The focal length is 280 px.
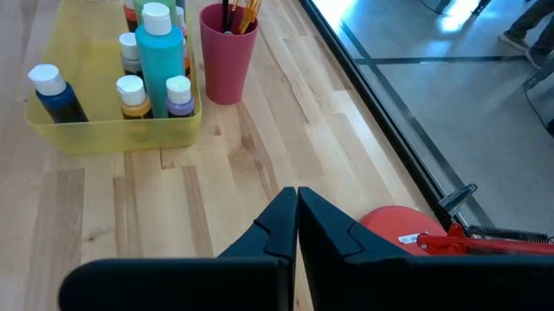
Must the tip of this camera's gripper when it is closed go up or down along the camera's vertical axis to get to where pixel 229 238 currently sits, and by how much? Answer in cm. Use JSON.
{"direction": "down", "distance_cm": 8.2}

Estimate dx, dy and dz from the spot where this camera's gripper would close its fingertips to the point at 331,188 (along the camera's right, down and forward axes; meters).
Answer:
(0.069, 0.032, 0.290)

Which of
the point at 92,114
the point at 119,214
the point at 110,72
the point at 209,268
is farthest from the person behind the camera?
the point at 110,72

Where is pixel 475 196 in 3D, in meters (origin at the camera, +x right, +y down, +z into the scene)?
(1.137, 0.249, 1.587)

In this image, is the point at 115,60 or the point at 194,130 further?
the point at 115,60

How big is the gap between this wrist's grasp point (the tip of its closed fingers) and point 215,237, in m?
0.247

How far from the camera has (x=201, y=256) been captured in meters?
0.314

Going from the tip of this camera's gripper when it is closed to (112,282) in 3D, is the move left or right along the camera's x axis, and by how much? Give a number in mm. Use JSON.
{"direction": "left", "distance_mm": 31}

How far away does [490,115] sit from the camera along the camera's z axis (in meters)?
2.060

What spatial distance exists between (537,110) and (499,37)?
1073 millimetres

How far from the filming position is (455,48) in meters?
2.533

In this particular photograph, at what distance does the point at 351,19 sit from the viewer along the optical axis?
2.454m

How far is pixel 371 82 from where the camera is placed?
1993 mm

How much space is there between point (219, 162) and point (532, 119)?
2708mm

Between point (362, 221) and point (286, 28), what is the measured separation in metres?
0.445

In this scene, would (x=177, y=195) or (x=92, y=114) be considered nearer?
(x=177, y=195)

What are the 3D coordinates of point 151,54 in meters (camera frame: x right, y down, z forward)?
(-0.133, -0.105, 0.300)

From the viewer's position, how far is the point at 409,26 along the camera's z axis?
2609 millimetres

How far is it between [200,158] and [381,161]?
27.6 cm

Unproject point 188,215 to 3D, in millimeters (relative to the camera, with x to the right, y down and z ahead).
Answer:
(-104, 75, 337)

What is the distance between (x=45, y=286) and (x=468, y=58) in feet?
10.191

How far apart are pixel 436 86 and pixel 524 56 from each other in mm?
1389

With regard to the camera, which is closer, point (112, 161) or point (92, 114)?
point (112, 161)

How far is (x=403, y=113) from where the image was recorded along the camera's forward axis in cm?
187.0

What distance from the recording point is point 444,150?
1749mm

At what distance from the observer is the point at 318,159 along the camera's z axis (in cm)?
42.4

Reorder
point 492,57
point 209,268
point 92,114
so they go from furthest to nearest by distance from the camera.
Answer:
point 492,57 > point 92,114 > point 209,268
